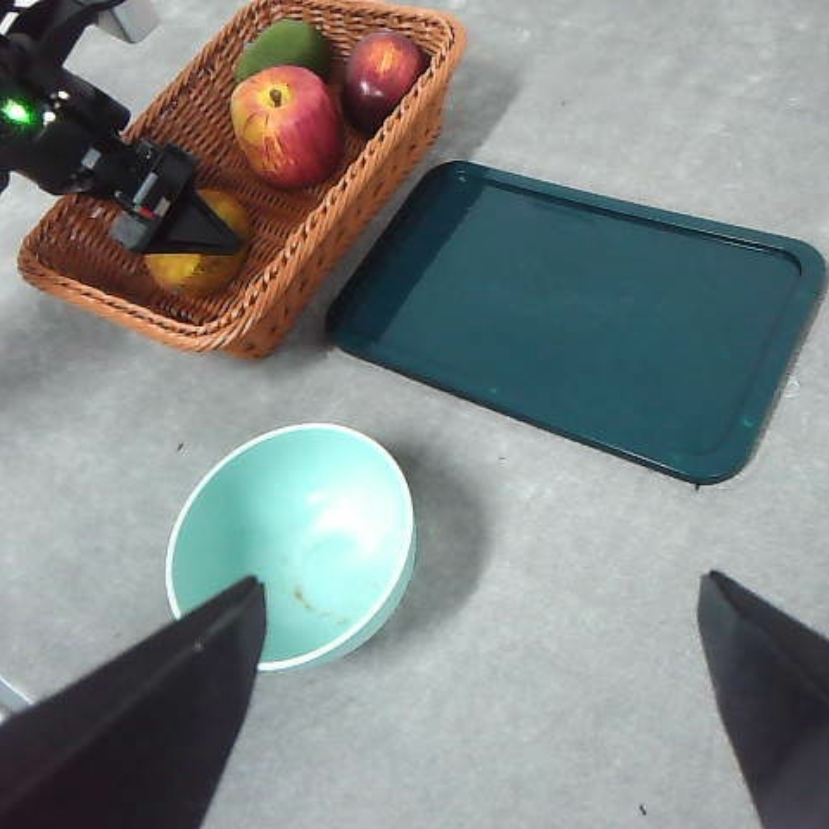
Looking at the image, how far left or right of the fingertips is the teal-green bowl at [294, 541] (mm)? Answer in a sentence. To line the gripper up with the teal-green bowl, it needs to move 101 millimeters to the left.
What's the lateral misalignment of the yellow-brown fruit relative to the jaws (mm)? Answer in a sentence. The side offset from the fingertips to the yellow-brown fruit works out to 176 millimeters to the left.
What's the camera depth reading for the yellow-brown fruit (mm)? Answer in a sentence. Relative to the camera, the yellow-brown fruit sits at a depth of 485 millimeters.
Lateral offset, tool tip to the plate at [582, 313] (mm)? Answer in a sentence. The side-to-side move that centers the gripper on the plate is 59 millimeters to the right.
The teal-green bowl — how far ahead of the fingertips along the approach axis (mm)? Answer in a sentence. The approach depth from the fingertips to the teal-green bowl is about 263 millimeters.
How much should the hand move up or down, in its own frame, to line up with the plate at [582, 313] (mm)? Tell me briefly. Move 39 millimeters down.
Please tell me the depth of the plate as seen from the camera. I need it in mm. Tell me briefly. From the lens, the plate is about 456 millimeters away.
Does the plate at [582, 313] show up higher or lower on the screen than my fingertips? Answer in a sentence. The plate at [582, 313] is higher in the frame.
